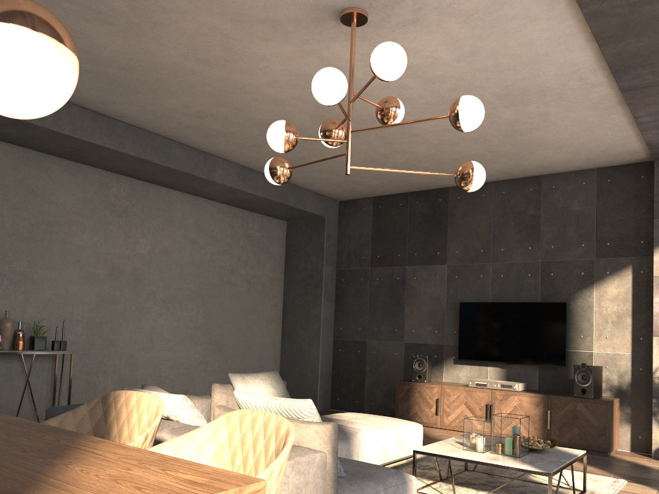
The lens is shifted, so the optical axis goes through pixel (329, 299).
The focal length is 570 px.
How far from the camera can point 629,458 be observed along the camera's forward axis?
5537mm

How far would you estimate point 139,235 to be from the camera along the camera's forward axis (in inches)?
256

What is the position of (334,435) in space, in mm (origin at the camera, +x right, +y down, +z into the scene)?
(25, 616, 2560)

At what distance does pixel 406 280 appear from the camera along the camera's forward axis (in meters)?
7.63

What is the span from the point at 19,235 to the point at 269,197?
2884 millimetres

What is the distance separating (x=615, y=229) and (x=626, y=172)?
2.07ft

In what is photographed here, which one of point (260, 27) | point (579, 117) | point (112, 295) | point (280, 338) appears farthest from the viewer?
point (280, 338)

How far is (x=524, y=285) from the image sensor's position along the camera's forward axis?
668 centimetres

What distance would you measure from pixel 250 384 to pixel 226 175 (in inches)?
124

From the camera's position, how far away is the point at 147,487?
3.72 ft

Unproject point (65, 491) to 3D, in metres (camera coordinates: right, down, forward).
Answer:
(-0.51, 0.37, 1.09)

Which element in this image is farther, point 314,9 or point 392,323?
point 392,323

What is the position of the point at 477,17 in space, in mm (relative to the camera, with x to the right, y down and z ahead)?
(902, -1718, 3469)

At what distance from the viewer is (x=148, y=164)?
588 centimetres

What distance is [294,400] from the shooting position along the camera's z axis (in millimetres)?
2727

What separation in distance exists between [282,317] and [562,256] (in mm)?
3982

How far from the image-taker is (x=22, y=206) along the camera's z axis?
5.45m

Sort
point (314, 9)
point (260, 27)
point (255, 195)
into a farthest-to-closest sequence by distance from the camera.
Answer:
point (255, 195)
point (260, 27)
point (314, 9)

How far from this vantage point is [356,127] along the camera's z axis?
539 cm

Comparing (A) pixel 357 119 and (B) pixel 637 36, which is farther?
(A) pixel 357 119

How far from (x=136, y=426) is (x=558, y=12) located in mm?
3268

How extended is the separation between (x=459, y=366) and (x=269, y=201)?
3.18m

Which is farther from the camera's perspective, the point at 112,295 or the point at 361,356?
the point at 361,356
